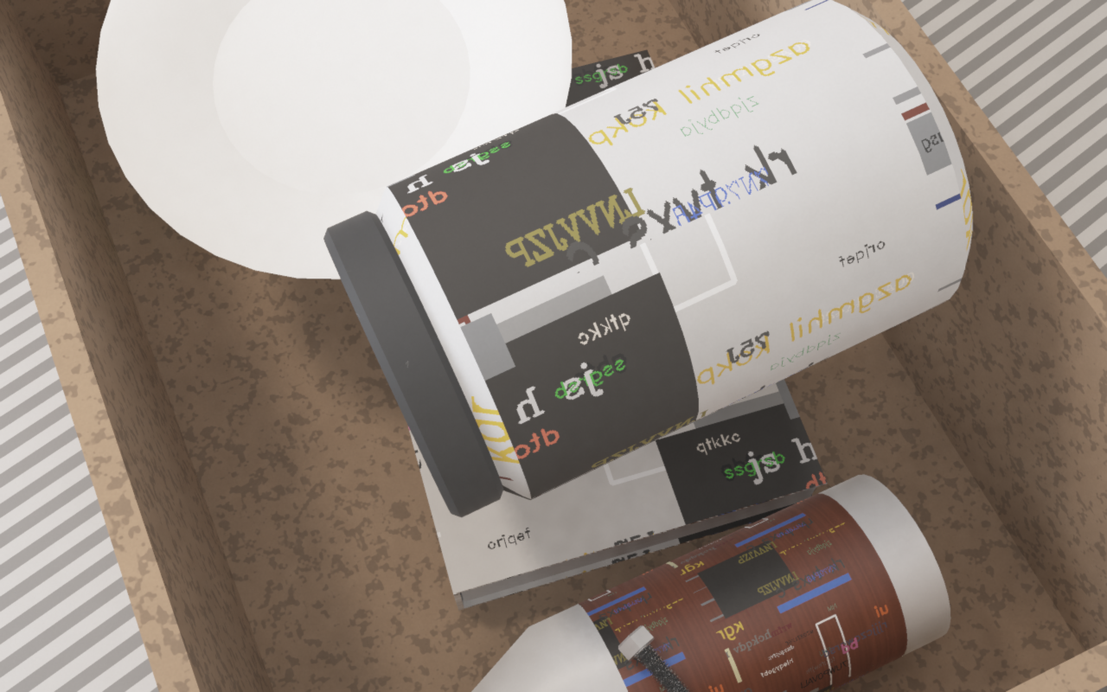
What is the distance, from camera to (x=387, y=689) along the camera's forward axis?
0.402 m

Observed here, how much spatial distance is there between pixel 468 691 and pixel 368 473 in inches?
3.25

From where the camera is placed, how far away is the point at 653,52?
51.0 cm

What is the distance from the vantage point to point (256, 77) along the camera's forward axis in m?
0.406

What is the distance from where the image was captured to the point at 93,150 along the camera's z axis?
1.612ft

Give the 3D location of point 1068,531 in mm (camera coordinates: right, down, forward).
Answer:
(158, 57, 385)

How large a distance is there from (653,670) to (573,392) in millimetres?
97

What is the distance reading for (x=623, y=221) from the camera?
0.289m

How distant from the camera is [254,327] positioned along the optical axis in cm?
45.7

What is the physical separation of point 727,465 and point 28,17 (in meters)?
0.307

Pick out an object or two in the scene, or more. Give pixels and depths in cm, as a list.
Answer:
- jar (658, 251): 28.9 cm

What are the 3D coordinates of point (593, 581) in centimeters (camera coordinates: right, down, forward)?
(1.3, 7.8, 41.6)

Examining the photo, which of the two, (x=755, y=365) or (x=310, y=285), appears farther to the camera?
(x=310, y=285)

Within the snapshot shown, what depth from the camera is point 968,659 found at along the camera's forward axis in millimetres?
404

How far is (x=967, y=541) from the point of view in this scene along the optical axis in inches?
16.59

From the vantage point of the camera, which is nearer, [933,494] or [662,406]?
[662,406]

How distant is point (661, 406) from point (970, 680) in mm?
172

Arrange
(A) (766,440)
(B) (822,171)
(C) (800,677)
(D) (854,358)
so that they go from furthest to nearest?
(D) (854,358) → (A) (766,440) → (C) (800,677) → (B) (822,171)
